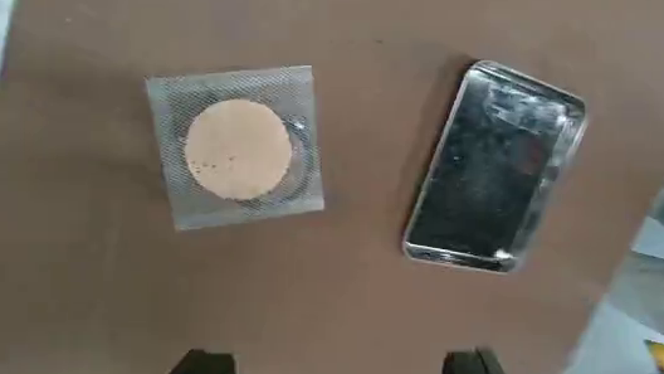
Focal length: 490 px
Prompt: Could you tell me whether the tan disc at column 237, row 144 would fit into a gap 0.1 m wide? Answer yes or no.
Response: yes

